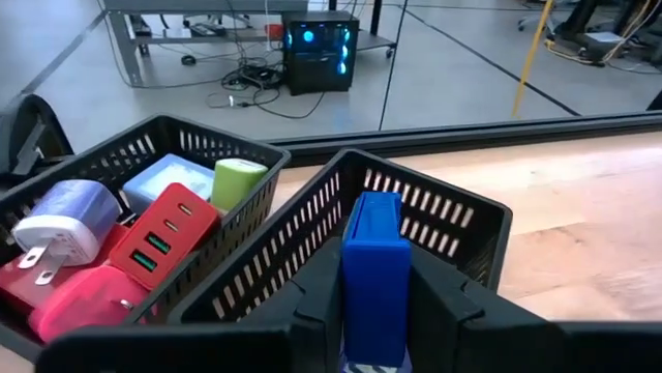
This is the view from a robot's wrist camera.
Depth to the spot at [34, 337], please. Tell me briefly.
Approximately 13.3 centimetres.
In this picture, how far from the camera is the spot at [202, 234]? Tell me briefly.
Roughly 15.5 centimetres.
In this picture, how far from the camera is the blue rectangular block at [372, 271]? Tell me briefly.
I'd say 8.1 centimetres.
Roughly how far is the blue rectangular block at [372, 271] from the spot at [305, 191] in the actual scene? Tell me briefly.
Around 11.4 centimetres, point to point.
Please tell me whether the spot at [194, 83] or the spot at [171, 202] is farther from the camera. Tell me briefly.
the spot at [194, 83]
